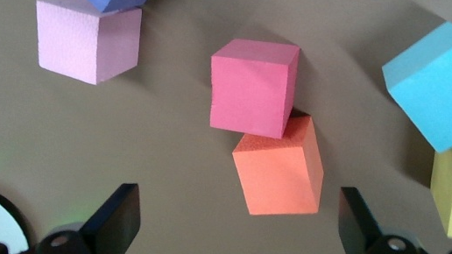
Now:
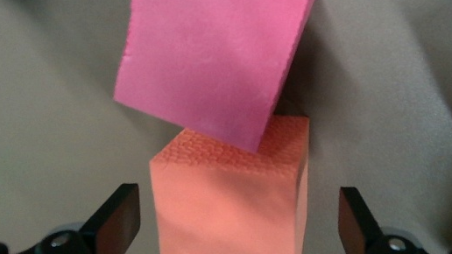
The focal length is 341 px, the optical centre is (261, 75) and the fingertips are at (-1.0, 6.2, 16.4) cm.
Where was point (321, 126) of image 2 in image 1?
[319, 118]
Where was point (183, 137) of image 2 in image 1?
[245, 138]
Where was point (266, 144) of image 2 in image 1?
[287, 133]
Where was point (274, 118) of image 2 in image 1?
[290, 119]
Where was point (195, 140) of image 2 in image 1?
[251, 138]
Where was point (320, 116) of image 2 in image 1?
[316, 113]
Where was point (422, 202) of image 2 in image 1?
[385, 151]
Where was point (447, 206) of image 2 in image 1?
[400, 150]
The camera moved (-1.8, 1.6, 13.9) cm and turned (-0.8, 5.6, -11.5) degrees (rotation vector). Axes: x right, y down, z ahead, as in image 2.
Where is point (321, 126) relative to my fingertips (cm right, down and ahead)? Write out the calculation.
Match in image 1: (319, 118)
Lens distortion: small
Corrected for the turn = (319, 118) rotated by (0.8, -5.6, 11.5) degrees = (276, 120)
Shift in x = 276 - 321 = -45 px
Pixels from centre = 276 - 261 = 15 px
Depth = (focal length · move right - pixels from centre · move ahead) / shift = (341 · (-1.8) - 15 · 13.9) / (-45) = (-613.8 - 208.5) / (-45) = -822.3 / (-45) = 18.3 cm
Right of the camera = (x - centre x) · depth / focal length = (321 - 261) · 18.3 / 341 = 3.2 cm
Down from the camera = (y - centre y) · depth / focal length = (126 - 75) · 18.3 / 341 = 2.7 cm
From the fingertips = (right, down, depth) - fingertips = (3.2, 2.7, 18.3) - (-1.0, 6.2, 16.4) = (4.2, -3.5, 1.9) cm
Between the fingers? no
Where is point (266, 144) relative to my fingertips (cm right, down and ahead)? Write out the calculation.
Match in image 1: (287, 133)
Lens distortion: small
Corrected for the turn = (287, 133) rotated by (0.8, -5.6, 11.5) degrees = (242, 129)
Shift in x = 242 - 266 = -24 px
Pixels from centre = 242 - 261 = -19 px
Depth = (focal length · move right - pixels from centre · move ahead) / shift = (341 · (-1.8) - (-19) · 13.9) / (-24) = (-613.8 - (-264.1)) / (-24) = -349.7 / (-24) = 14.6 cm
Right of the camera = (x - centre x) · depth / focal length = (266 - 261) · 14.6 / 341 = 0.2 cm
Down from the camera = (y - centre y) · depth / focal length = (144 - 75) · 14.6 / 341 = 3.0 cm
From the fingertips = (right, down, depth) - fingertips = (0.2, 3.0, 14.6) - (-1.0, 6.2, 16.4) = (1.2, -3.2, -1.8) cm
Between the fingers? no
